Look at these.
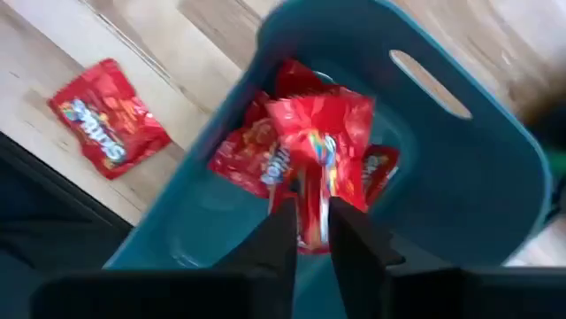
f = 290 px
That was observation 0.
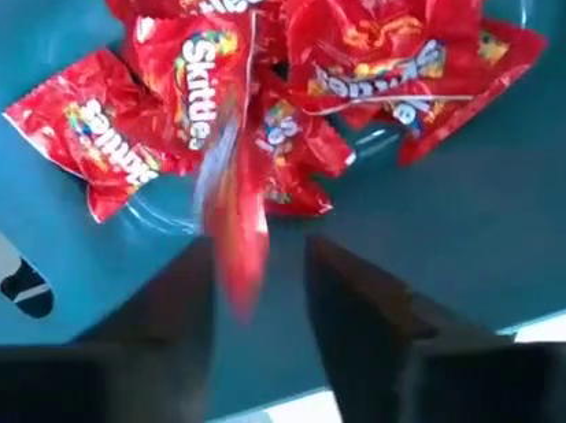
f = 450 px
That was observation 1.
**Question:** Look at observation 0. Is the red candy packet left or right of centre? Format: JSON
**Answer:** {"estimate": "left"}

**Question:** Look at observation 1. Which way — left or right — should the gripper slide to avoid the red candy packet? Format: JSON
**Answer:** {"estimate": "right"}

